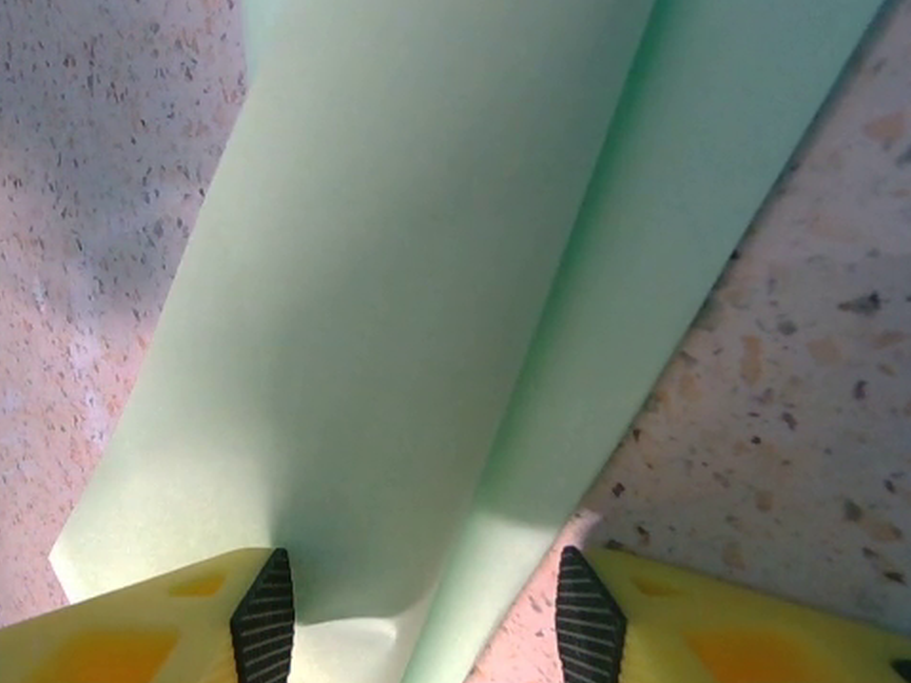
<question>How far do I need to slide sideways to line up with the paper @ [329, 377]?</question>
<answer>Left 0.5 in.</answer>
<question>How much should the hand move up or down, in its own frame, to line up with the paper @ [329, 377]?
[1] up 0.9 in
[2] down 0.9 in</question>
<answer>[1]</answer>
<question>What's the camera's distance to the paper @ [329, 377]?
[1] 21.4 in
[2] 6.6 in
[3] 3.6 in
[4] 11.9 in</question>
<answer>[3]</answer>
